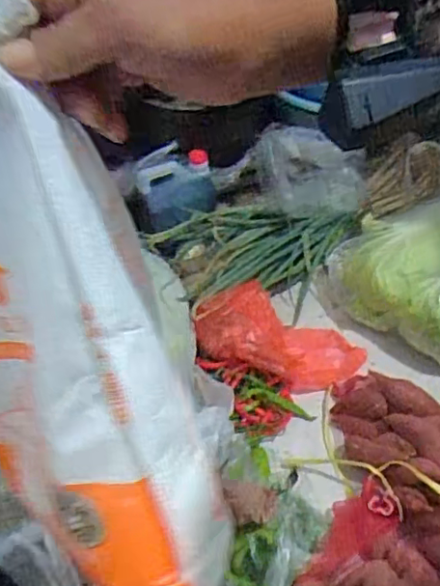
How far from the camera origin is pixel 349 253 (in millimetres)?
1297

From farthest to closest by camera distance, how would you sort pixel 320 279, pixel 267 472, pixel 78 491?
pixel 320 279 > pixel 267 472 > pixel 78 491

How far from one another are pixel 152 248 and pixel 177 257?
0.161 ft

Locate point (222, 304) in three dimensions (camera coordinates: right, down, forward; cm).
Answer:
(0.7, 2.7, 110.2)

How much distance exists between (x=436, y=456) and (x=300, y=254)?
534mm

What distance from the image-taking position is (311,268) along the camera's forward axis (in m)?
1.290

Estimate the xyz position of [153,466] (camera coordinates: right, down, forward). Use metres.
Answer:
(-0.040, 0.109, 0.365)

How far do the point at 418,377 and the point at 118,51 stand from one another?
98.8 centimetres

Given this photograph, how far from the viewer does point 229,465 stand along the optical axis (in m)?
0.976

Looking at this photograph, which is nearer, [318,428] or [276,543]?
[276,543]

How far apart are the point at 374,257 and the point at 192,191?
400 millimetres

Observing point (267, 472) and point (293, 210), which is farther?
point (293, 210)

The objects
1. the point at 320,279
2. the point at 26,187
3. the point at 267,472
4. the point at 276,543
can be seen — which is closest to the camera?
the point at 26,187

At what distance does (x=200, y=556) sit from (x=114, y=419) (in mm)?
127

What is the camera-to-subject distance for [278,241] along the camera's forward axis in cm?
126.6

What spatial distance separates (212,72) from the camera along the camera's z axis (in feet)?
0.957

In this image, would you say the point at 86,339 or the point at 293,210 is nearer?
the point at 86,339

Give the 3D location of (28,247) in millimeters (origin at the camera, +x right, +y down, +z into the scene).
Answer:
(-97, -21, 325)

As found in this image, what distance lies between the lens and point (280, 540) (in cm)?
85.4

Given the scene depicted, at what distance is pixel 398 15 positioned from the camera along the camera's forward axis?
0.962 feet

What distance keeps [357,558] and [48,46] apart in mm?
837

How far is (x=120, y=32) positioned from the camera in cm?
26.6

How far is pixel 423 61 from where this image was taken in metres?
0.305
